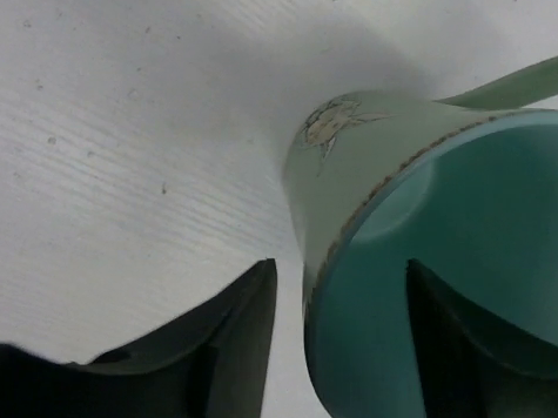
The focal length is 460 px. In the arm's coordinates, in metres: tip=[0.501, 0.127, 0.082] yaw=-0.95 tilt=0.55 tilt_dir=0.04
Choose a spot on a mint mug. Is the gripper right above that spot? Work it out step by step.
Mint mug: pixel (486, 264)
Where the gripper would land: (298, 192)
Gap right in the picture ≈ 0.062 m
Gap up in the picture ≈ -0.018 m
Picture right, in the arm's axes = (cos(yaw), sin(yaw)) = (cos(-0.95), sin(-0.95)) = (0.582, -0.813)
Picture up, in the arm's axes = (-sin(yaw), cos(yaw)) = (0.813, 0.582)
Move = gap right * picture right + gap up * picture up = 0.062 * (0.582, -0.813) + (-0.018) * (0.813, 0.582) = (0.021, -0.061) m
New position = tip + move = (0.501, 0.127) + (0.021, -0.061) = (0.522, 0.066) m
Length of the move = sqrt(0.021^2 + (-0.061)^2) = 0.065 m
Lined up (within 0.02 m)? 0.065 >= 0.02, so no
